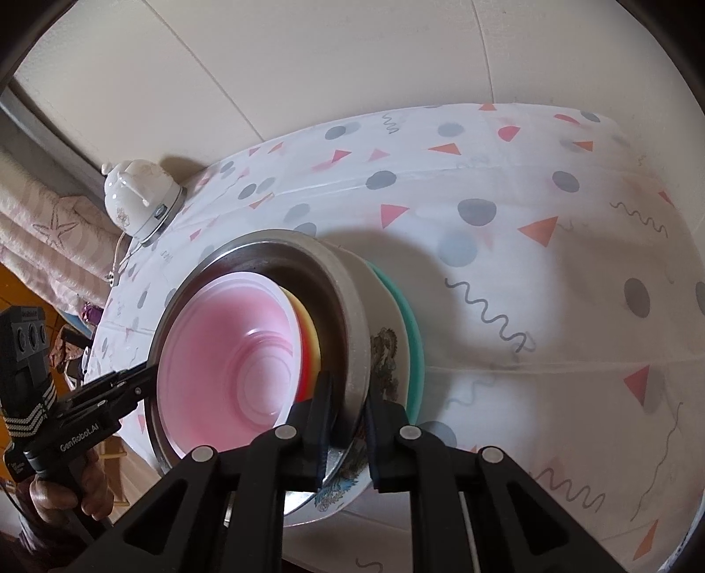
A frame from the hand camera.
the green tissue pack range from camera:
not in the image
range to the steel bowl at pixel (347, 308):
11.5cm
white electric kettle position in the image:
(136, 198)
